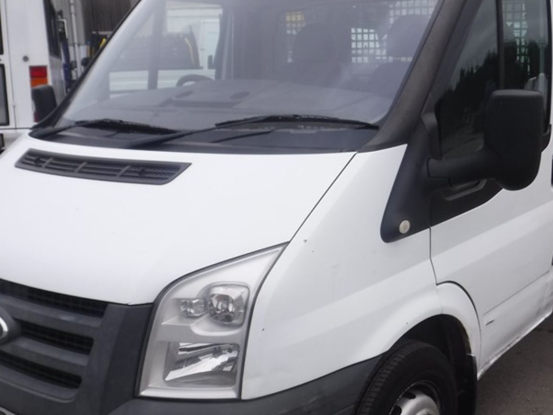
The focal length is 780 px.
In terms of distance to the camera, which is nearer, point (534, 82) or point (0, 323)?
point (0, 323)

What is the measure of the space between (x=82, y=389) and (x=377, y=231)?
106 cm

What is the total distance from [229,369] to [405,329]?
0.70 metres

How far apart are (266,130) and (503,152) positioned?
0.85 meters

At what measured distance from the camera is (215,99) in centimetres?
318

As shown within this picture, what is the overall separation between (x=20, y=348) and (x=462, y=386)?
1777 mm

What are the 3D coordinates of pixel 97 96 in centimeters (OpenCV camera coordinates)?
(-81, -50, 362)

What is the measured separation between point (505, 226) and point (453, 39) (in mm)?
898

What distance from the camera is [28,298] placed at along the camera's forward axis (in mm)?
2566

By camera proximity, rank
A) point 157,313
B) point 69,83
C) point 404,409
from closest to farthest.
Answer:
point 157,313 < point 404,409 < point 69,83

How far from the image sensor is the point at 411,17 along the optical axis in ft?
9.90

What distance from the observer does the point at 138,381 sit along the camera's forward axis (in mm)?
2316

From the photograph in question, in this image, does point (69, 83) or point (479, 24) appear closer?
point (479, 24)

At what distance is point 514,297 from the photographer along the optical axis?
351 cm

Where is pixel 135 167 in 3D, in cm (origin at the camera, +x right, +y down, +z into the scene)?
(-49, -14, 281)

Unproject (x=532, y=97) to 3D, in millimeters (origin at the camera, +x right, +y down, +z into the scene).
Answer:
(879, -379, 2653)

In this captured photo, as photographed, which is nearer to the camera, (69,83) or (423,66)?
(423,66)

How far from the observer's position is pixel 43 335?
252 centimetres

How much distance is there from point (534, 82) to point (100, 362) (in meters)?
2.30

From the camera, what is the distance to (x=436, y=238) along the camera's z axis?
2.89 metres

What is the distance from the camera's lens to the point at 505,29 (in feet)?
10.7

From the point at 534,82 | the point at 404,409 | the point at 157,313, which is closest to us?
the point at 157,313

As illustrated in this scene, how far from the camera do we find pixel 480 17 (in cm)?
310
